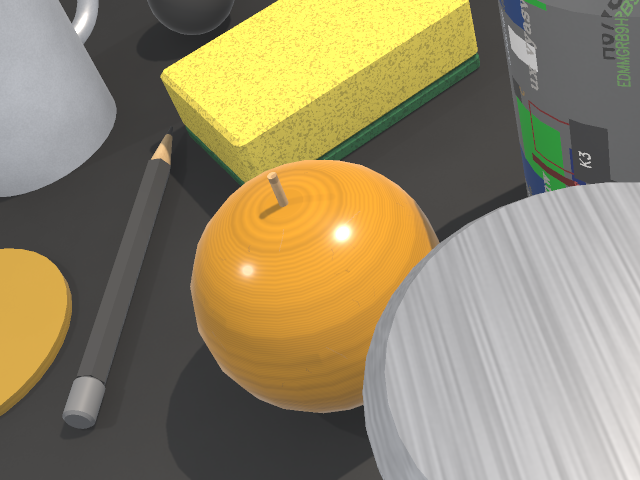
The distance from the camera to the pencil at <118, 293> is 31.0 cm.
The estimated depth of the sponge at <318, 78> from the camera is 32.3 cm.
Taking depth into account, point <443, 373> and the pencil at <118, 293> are 21.3 cm apart.
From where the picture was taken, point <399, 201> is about 23.7 cm away.
